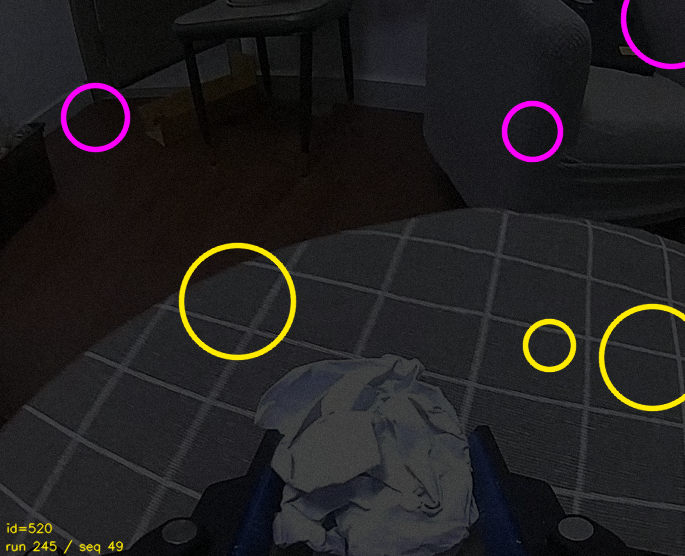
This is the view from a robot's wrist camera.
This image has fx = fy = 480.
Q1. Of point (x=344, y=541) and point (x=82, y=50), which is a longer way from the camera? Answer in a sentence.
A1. Between point (x=82, y=50) and point (x=344, y=541), the one that lies farther from the camera is point (x=82, y=50).

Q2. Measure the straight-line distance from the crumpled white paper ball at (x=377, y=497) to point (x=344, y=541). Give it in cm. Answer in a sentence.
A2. The segment joining the crumpled white paper ball at (x=377, y=497) and point (x=344, y=541) has a length of 1.3 cm.

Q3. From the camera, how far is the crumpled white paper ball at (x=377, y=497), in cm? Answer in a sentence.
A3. The distance from the camera to the crumpled white paper ball at (x=377, y=497) is 9.2 cm.

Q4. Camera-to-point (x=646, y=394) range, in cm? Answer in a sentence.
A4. As far as I can tell, point (x=646, y=394) is 14.3 cm from the camera.

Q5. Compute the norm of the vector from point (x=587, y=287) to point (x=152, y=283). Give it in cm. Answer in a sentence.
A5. The direct distance between point (x=587, y=287) and point (x=152, y=283) works out to 95.9 cm.

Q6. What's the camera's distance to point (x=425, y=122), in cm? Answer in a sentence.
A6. Looking through the camera, point (x=425, y=122) is about 108.5 cm away.

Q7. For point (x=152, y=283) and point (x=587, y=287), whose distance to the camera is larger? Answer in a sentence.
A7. Of point (x=152, y=283) and point (x=587, y=287), the one with the larger depth is point (x=152, y=283).

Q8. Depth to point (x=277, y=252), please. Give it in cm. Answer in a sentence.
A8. The camera depth at point (x=277, y=252) is 20.7 cm.

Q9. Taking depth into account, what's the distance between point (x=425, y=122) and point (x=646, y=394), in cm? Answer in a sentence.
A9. A straight line from point (x=425, y=122) to point (x=646, y=394) would be 103.1 cm long.

